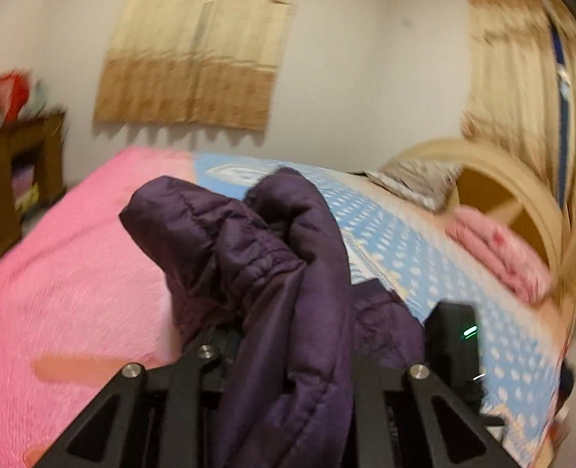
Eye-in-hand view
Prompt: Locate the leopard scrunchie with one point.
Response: Can't see any leopard scrunchie

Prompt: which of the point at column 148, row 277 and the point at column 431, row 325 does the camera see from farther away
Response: point at column 148, row 277

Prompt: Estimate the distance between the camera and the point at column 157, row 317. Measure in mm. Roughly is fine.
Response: 282

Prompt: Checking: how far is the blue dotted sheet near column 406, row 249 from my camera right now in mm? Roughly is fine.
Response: 686

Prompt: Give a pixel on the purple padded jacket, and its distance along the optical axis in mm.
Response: column 268, row 257, 94 mm

